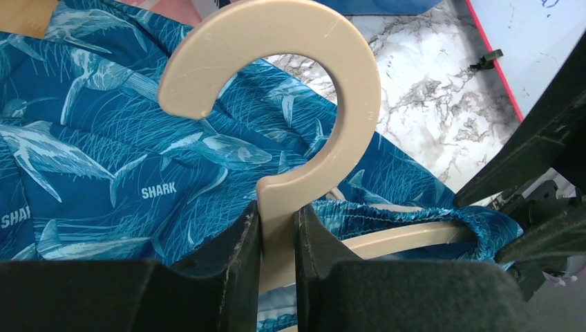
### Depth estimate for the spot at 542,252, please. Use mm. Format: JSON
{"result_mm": 167}

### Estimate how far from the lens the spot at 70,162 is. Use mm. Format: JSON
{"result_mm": 221}

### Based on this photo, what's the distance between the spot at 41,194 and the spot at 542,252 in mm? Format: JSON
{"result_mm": 325}

